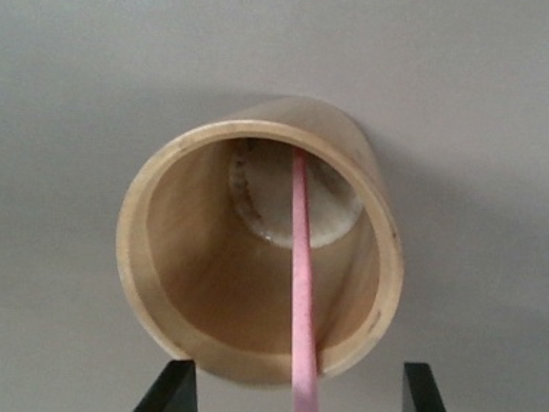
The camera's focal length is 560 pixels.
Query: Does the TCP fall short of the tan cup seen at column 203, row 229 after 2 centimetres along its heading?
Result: Yes.
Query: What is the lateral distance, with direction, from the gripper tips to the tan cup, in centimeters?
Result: 4.0 left
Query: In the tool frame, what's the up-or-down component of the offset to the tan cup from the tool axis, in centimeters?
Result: 3.9 up
